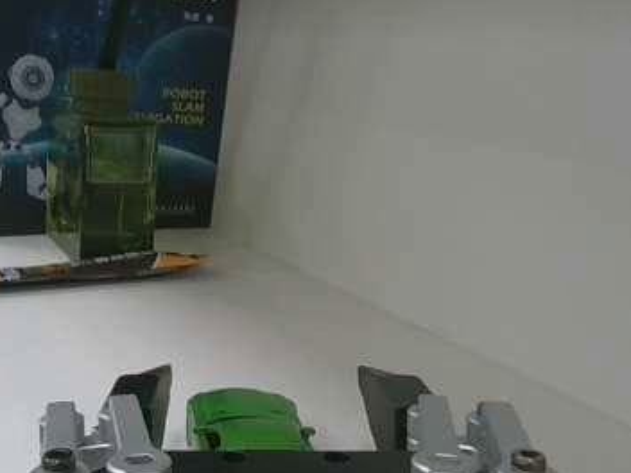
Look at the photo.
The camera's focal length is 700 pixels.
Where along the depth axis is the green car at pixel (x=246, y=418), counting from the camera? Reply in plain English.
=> It's about 0.226 m away.
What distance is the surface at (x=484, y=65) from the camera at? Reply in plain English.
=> About 0.332 m.
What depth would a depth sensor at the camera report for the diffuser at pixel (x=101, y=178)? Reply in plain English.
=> Its depth is about 0.398 m.
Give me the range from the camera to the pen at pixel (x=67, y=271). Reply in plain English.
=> Estimated at 0.379 m.
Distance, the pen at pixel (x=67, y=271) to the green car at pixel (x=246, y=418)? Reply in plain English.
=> Just about 0.195 m.
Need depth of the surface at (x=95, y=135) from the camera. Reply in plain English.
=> The depth is 0.391 m.
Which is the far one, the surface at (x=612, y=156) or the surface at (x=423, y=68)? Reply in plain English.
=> The surface at (x=423, y=68) is the more distant one.
